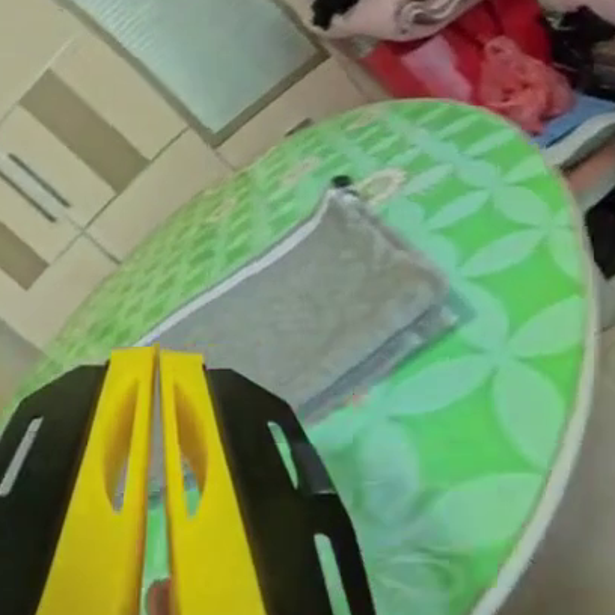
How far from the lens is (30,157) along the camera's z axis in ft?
3.39

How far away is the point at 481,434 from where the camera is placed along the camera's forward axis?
19.4cm

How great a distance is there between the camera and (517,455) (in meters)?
0.18

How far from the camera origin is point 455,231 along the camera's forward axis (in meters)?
0.32

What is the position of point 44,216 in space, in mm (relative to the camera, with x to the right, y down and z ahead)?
(-758, -314, 1107)

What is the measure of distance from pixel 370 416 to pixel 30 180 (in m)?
1.25

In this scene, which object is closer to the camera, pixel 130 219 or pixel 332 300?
pixel 332 300

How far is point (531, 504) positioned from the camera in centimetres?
15.8

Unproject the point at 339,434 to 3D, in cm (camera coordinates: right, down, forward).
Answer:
(2.0, 7.0, 23.7)

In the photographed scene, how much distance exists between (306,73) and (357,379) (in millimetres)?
1160

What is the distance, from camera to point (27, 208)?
1.08 m

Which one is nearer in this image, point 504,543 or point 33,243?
point 504,543

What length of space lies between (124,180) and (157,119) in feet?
0.66

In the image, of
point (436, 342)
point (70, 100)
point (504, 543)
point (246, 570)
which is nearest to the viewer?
point (246, 570)

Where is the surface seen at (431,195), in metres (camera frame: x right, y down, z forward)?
(0.112, -0.099, 0.378)

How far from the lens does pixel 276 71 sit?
3.782 ft

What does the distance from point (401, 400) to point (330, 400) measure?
46mm

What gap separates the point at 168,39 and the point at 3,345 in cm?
175.2

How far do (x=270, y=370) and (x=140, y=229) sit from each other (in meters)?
1.06

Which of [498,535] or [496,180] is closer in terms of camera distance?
[498,535]

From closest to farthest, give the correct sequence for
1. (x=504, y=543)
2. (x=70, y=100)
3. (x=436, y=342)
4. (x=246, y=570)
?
(x=246, y=570), (x=504, y=543), (x=436, y=342), (x=70, y=100)

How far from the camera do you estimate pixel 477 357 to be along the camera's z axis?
227 millimetres

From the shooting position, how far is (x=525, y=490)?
16.3 centimetres
